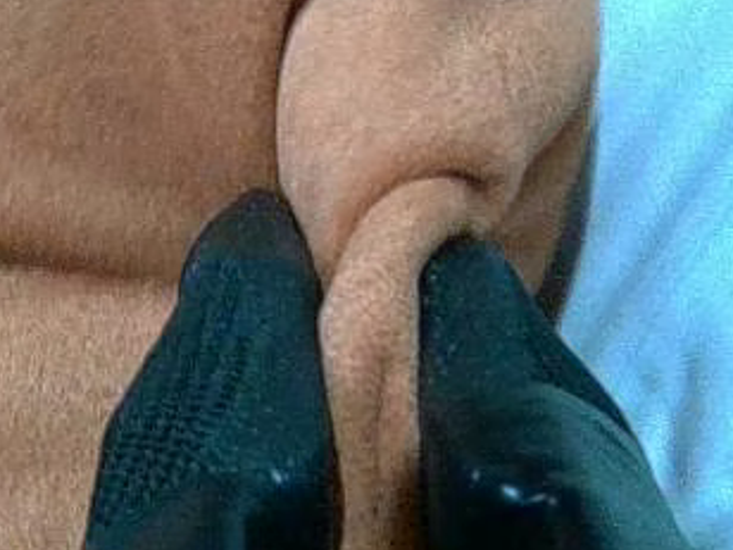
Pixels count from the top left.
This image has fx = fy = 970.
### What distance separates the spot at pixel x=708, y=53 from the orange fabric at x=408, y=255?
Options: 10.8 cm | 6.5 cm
6.5 cm

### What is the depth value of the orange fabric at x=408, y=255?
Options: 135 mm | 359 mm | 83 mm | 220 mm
83 mm

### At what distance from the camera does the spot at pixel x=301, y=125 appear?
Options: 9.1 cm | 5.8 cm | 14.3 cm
9.1 cm

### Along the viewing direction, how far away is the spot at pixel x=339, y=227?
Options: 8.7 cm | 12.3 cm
8.7 cm

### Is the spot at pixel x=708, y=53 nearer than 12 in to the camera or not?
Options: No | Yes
Yes

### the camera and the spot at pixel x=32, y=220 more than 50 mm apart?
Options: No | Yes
Yes

